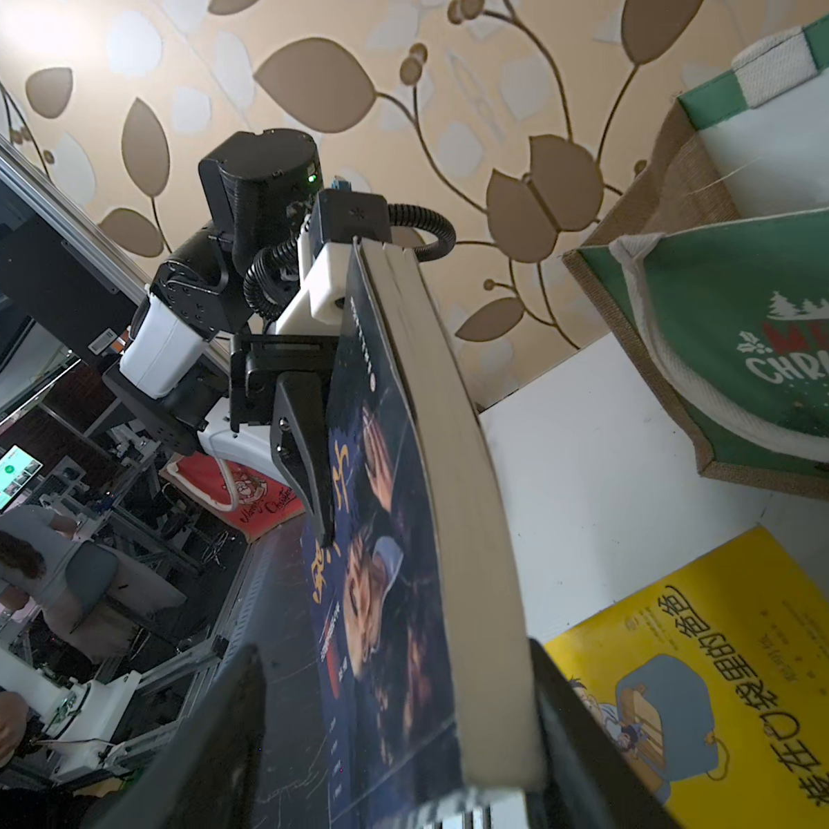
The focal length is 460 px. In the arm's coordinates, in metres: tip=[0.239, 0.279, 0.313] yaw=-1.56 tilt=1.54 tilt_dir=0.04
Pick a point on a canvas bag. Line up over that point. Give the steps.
Canvas bag: pixel (801, 271)
Going straight down, the gripper lands at: (394, 682)
Error right in the picture ≈ 0.178 m
Error up in the picture ≈ 0.171 m
Picture right, in the arm's axes = (cos(yaw), sin(yaw)) = (cos(-1.56), sin(-1.56)) = (0.011, -1.000)
Picture up, in the arm's axes = (-sin(yaw), cos(yaw)) = (1.000, 0.011)
Move = error right × picture right + error up × picture up = 0.178 × (0.011, -1.000) + 0.171 × (1.000, 0.011) = (0.173, -0.176) m
Target = tip + move = (0.239, 0.279) + (0.173, -0.176) = (0.412, 0.103) m
Distance to move = √(0.173² + (-0.176)²) = 0.247 m
Lined up to begin with (within 0.02 m)? 0.247 ≥ 0.02, so no
